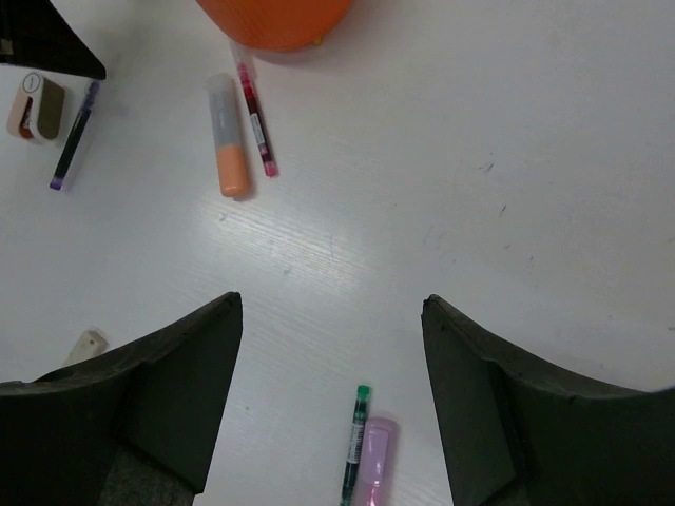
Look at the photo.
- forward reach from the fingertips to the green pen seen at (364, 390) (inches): 1.8
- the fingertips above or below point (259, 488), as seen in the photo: above
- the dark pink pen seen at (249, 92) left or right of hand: left
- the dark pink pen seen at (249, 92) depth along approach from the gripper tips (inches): 10.7
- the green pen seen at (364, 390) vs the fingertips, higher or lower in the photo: lower
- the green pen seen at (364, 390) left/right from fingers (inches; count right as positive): 0.8
